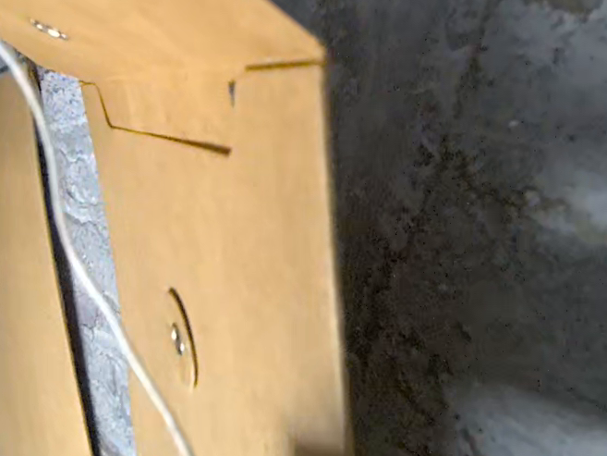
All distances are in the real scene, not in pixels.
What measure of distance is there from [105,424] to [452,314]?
0.20 m

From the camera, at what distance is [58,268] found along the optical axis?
277 millimetres

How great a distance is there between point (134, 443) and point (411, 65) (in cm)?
19.6

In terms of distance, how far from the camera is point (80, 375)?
0.29 meters

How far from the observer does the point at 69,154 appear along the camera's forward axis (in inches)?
10.02

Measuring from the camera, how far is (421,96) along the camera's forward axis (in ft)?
0.39

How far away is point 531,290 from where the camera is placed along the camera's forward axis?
111mm

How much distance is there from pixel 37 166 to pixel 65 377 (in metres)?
0.09

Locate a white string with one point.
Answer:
(66, 241)

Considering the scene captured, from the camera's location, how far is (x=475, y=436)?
0.13 m

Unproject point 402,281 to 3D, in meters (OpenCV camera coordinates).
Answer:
(0.021, 0.010, 0.133)

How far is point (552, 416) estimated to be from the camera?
0.11 m

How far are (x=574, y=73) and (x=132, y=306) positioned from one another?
0.18m

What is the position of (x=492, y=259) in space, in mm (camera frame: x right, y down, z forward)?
(35, 5, 115)

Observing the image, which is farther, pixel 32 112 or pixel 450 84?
pixel 32 112

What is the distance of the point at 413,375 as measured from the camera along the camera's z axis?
0.448 ft
